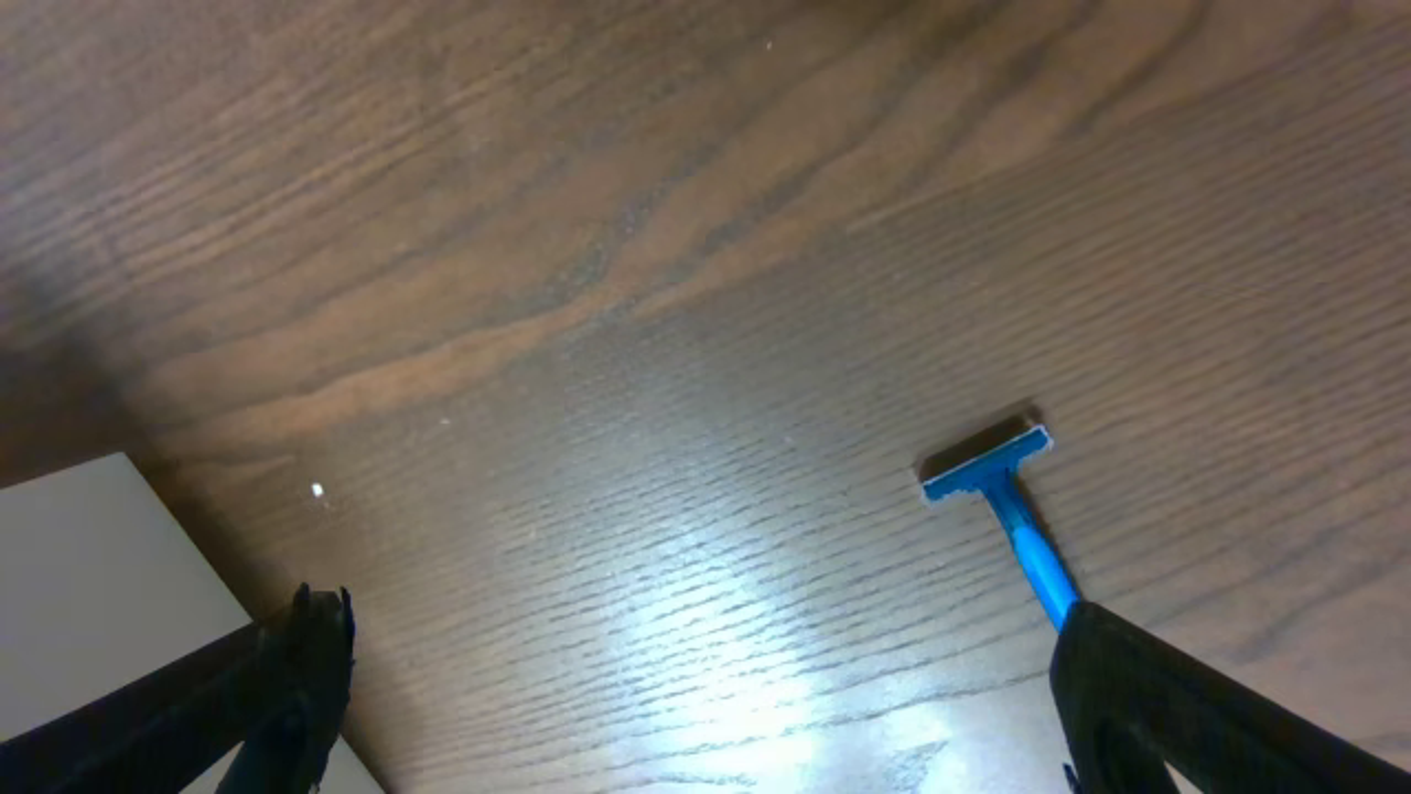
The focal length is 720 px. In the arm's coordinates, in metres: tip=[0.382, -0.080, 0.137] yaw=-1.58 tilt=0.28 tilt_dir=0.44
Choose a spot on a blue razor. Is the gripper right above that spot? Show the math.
Blue razor: at (977, 466)
Spot straight below the gripper: (755, 419)
Gap right in the picture ≈ 0.071 m
Gap up in the picture ≈ -0.011 m
Picture right, in the arm's axes = (cos(yaw), sin(yaw)) = (cos(-1.58), sin(-1.58)) = (-0.009, -1.000)
Picture up, in the arm's axes = (-sin(yaw), cos(yaw)) = (1.000, -0.009)
Move = gap right · picture right + gap up · picture up = 0.071 · (-0.009, -1.000) + (-0.011) · (1.000, -0.009) = (-0.012, -0.071) m
New position = tip + move = (0.382, -0.080) + (-0.012, -0.071) = (0.370, -0.151) m
Length of the move = √((-0.012)² + (-0.071)²) = 0.072 m
Lined up (within 0.02 m)? 0.072 ≥ 0.02, so no
